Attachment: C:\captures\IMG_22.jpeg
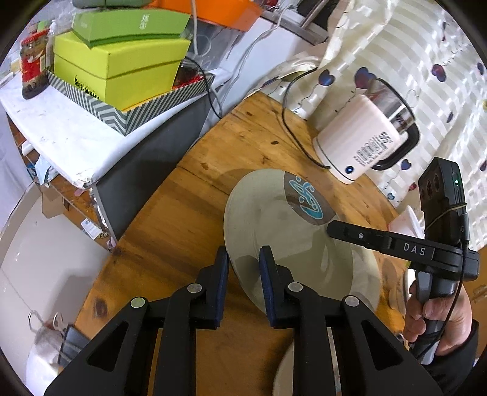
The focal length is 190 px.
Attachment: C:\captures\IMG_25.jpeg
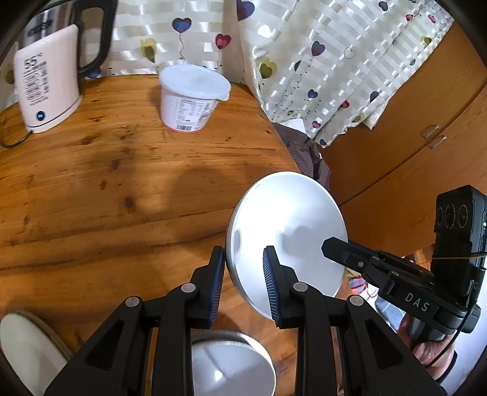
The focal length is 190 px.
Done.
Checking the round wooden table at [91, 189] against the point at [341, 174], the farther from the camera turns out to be the point at [341, 174].
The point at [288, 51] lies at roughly 382 millimeters from the camera.
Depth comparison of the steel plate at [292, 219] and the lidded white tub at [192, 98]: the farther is the lidded white tub.
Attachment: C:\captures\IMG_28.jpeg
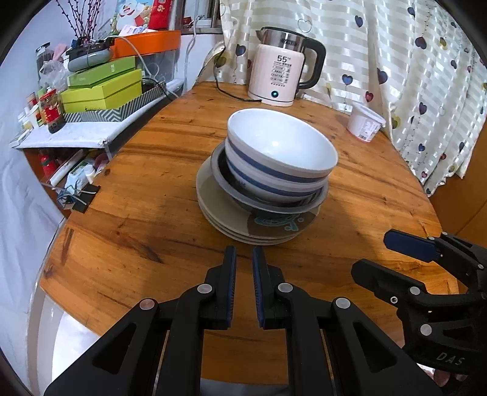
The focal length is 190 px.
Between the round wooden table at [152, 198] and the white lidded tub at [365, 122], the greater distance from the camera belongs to the white lidded tub.
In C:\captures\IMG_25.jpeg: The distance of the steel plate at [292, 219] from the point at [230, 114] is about 308 millimeters.
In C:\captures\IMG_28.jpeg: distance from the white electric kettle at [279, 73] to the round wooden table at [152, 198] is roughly 447 millimeters
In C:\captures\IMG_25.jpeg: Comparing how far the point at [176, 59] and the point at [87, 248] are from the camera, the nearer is the point at [87, 248].
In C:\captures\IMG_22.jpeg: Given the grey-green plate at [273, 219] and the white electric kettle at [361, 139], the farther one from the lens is the white electric kettle.
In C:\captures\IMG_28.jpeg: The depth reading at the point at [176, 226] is 206 millimeters.
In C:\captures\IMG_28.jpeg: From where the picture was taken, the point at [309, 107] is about 540 millimeters away.
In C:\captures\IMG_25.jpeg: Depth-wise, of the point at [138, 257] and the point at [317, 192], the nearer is the point at [317, 192].
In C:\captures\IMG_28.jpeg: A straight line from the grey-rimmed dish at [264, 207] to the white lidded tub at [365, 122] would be 469 millimeters long.
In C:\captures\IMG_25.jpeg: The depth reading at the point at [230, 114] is 376 millimeters.
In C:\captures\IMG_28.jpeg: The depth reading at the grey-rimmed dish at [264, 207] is 156 millimeters.
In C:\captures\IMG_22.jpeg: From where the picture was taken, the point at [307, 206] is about 190 millimeters away.
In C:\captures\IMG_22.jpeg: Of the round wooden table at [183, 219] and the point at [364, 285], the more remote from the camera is the point at [364, 285].
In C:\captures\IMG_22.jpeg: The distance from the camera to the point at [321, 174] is 346 millimeters.
